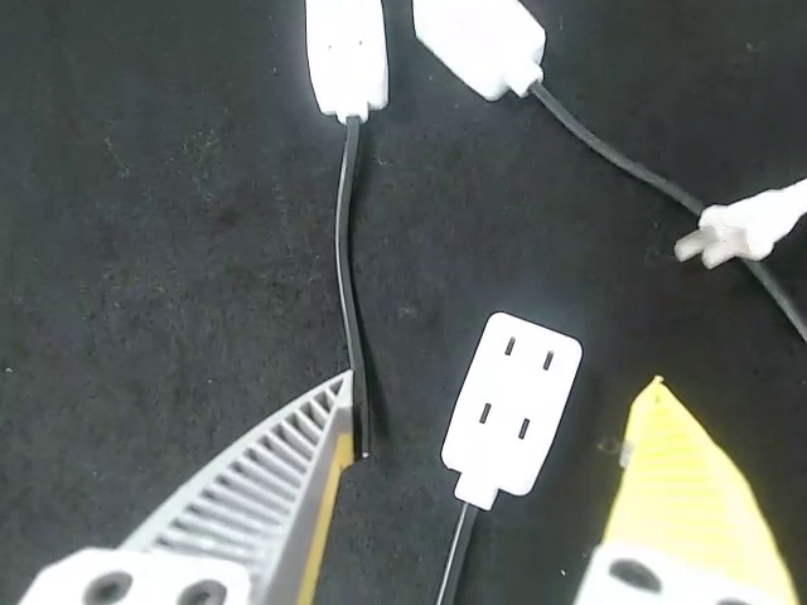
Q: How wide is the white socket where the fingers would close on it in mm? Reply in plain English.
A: About 29 mm.
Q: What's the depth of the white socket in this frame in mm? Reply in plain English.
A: Its depth is about 164 mm.
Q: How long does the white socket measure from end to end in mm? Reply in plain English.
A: That's around 56 mm.
